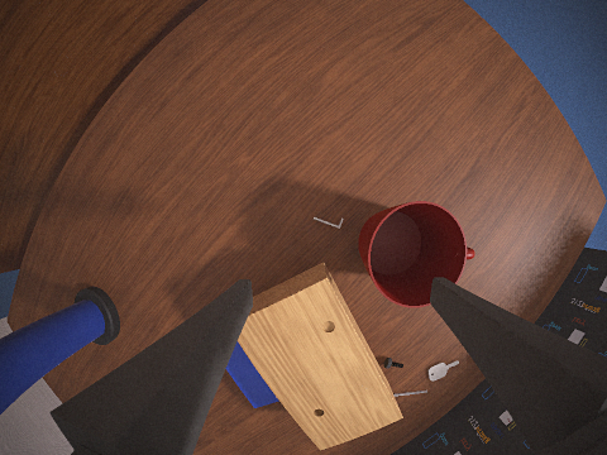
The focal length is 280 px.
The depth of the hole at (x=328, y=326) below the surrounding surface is 0.4 cm.
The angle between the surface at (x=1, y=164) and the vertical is 0°.
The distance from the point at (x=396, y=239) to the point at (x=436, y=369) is 19.6 cm.
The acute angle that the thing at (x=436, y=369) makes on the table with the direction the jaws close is 18°.
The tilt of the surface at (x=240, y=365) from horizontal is 0°.
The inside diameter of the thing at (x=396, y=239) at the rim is 8.8 cm.
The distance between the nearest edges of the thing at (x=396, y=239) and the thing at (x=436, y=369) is 14.6 cm.
